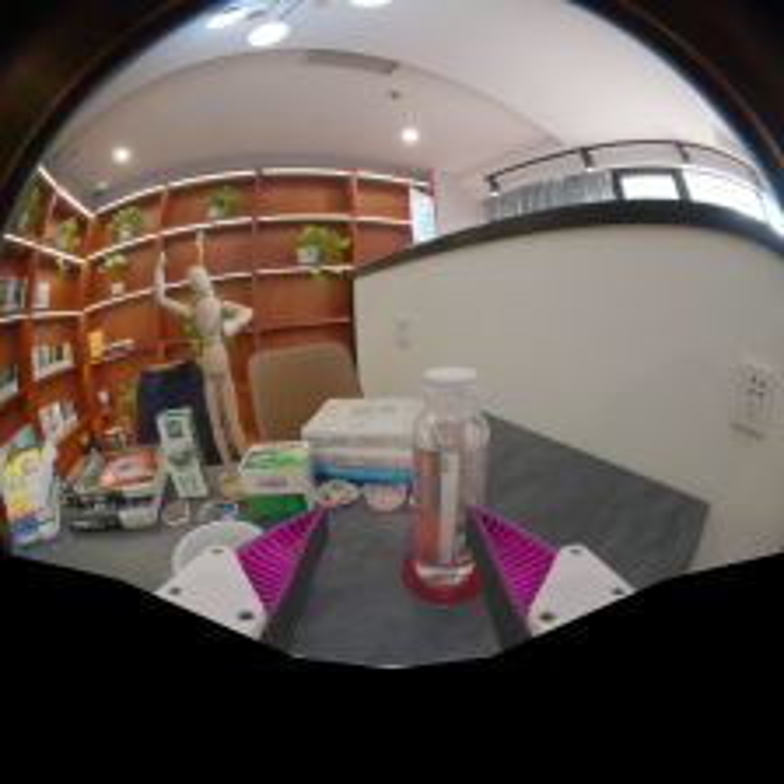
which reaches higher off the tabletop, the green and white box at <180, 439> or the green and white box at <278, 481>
green and white box at <180, 439>
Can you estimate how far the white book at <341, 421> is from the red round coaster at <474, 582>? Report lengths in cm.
29.5
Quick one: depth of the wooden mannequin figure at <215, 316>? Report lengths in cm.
33.4
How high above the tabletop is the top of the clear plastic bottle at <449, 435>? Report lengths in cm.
19.4
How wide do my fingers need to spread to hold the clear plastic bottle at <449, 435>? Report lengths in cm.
5.1
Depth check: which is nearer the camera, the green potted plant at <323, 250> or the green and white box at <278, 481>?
green and white box
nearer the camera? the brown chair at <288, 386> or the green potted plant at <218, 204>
brown chair
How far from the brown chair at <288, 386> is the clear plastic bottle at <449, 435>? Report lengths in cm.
87.5
